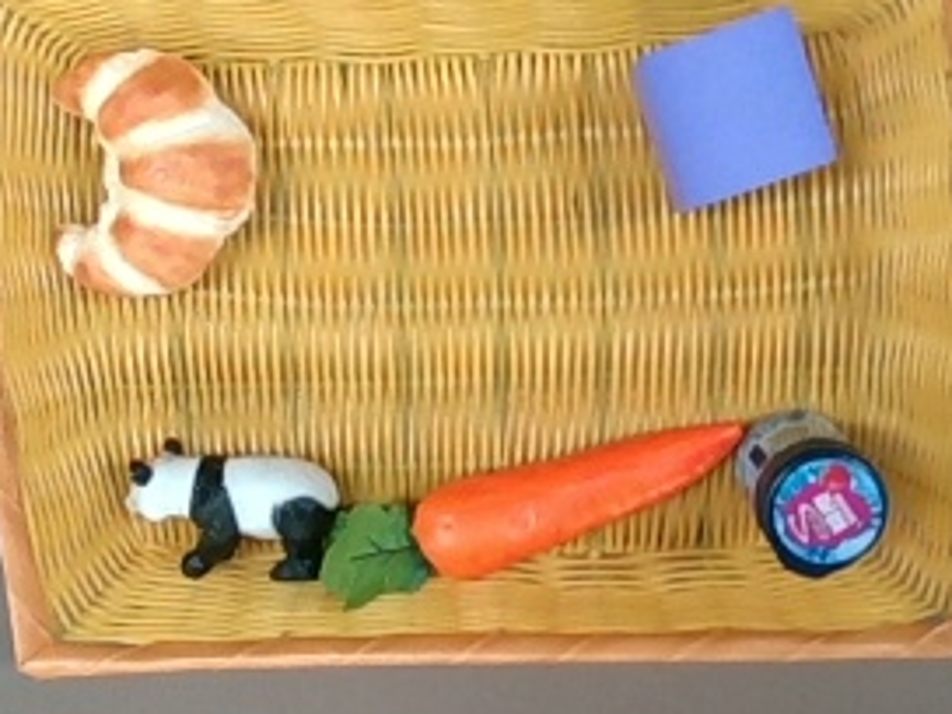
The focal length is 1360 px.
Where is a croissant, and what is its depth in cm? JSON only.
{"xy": [180, 145], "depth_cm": 52.9}
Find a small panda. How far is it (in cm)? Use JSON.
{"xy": [232, 495], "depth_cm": 56.9}
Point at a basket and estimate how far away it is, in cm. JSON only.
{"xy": [467, 285], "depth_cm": 58.1}
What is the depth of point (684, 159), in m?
0.51
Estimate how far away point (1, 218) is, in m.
0.54
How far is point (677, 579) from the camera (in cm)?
57.4
